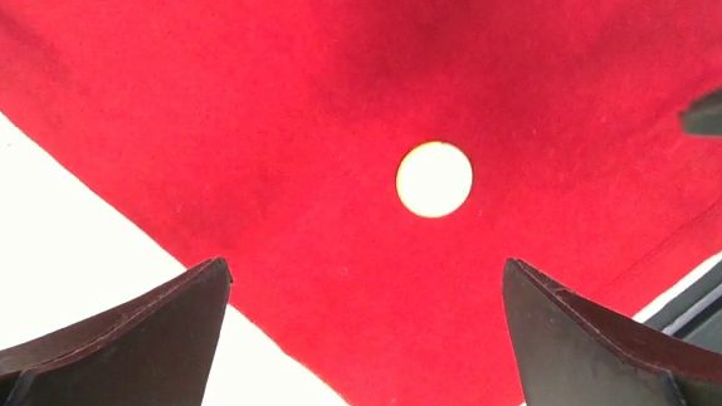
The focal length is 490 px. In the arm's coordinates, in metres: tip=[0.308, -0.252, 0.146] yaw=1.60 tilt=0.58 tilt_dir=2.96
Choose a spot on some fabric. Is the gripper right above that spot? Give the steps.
Fabric: pixel (234, 67)
Going straight down, the gripper lands at: (341, 171)
Error right in the picture ≈ -0.052 m
Error up in the picture ≈ 0.056 m
Picture right, in the arm's axes = (cos(yaw), sin(yaw)) = (cos(1.60), sin(1.60)) = (-0.029, 1.000)
Picture up, in the arm's axes = (-sin(yaw), cos(yaw)) = (-1.000, -0.029)
Move = error right * picture right + error up * picture up = -0.052 * (-0.029, 1.000) + 0.056 * (-1.000, -0.029) = (-0.054, -0.054) m
Goal = tip + move = (0.308, -0.252) + (-0.054, -0.054) = (0.254, -0.306) m
Length of the move = sqrt((-0.054)^2 + (-0.054)^2) = 0.076 m
Lined up (within 0.02 m)? 0.076 >= 0.02, so no
